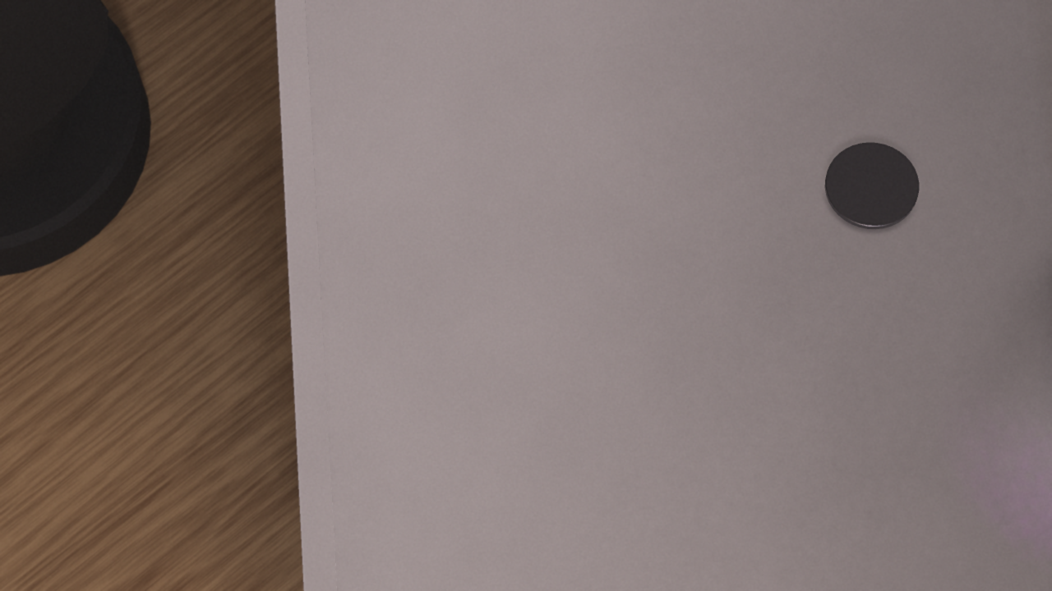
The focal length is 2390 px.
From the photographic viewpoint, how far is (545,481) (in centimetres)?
61.3

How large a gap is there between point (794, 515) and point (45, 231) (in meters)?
0.523

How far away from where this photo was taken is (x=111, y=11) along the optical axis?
1123mm

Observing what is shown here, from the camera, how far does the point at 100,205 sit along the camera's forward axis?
105.8 cm

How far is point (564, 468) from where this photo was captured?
2.016 feet

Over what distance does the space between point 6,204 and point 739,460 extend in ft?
1.711

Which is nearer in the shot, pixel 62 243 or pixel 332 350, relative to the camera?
pixel 332 350

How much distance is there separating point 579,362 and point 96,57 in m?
0.416

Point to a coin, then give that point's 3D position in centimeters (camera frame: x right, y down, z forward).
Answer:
[872, 185], at (9.3, -2.9, 64.2)

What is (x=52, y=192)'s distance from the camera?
1048 millimetres

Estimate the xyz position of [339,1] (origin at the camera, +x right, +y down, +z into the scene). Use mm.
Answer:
(-52, -82, 669)

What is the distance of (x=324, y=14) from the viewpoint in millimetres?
668

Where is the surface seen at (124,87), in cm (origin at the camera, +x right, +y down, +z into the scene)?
(-17.9, -9.3, 106.7)

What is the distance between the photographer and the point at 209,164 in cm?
109.1

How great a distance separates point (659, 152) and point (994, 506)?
13.1cm

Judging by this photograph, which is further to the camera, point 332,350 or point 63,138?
point 63,138

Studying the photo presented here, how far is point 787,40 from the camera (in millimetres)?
662

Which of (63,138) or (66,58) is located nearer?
(66,58)
